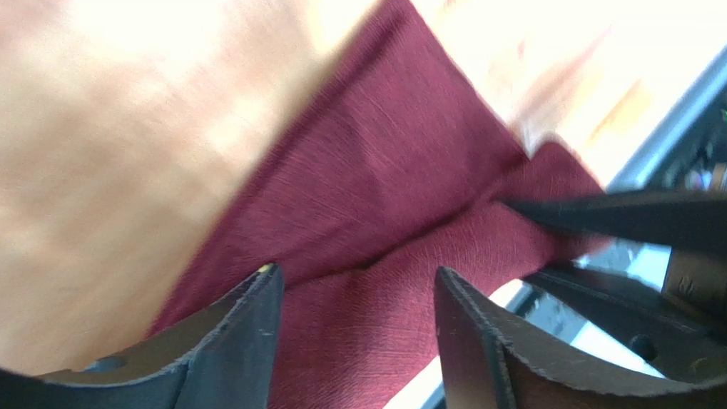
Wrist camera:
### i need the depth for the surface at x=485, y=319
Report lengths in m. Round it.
0.10 m.

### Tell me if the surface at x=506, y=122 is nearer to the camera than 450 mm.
Yes.

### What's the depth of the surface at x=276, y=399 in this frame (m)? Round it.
0.15 m.

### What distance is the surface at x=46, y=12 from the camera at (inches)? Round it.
4 in.

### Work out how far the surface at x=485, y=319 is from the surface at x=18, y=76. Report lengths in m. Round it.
0.11 m.

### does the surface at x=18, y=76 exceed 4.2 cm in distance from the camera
Yes.

